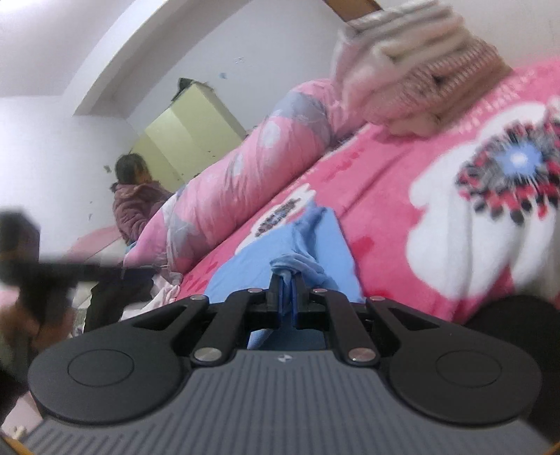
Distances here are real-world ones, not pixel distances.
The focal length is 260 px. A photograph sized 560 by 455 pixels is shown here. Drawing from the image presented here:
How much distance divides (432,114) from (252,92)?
2.658 m

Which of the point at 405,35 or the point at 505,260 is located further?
the point at 405,35

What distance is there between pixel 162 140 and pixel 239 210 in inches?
79.15

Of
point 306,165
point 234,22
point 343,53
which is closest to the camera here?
point 343,53

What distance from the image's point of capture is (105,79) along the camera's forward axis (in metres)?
1.923

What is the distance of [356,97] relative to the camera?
1.530ft

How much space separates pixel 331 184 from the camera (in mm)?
564

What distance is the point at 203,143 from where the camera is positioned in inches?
94.88

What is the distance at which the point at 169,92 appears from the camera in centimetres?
267.1

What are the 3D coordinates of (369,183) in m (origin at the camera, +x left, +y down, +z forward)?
(-0.124, -0.050, 0.370)

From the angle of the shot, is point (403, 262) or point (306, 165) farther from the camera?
point (306, 165)

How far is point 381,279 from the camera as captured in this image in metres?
0.176

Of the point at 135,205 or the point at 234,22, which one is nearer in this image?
the point at 135,205

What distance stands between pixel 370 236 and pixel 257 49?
2937 millimetres

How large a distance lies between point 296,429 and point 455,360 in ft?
0.138

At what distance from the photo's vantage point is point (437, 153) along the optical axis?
0.282m

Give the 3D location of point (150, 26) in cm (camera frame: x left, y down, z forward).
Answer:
(126.0, -179.8, 171.6)

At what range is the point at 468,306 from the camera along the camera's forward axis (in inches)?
4.61

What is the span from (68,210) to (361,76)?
210.2cm

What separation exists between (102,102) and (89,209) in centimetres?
179.0

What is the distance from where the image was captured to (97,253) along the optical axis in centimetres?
148.8

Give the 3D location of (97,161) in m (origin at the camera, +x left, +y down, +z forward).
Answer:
(1.823, -0.541, 2.033)

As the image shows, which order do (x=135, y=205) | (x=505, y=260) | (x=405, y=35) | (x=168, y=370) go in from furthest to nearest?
(x=135, y=205)
(x=405, y=35)
(x=505, y=260)
(x=168, y=370)
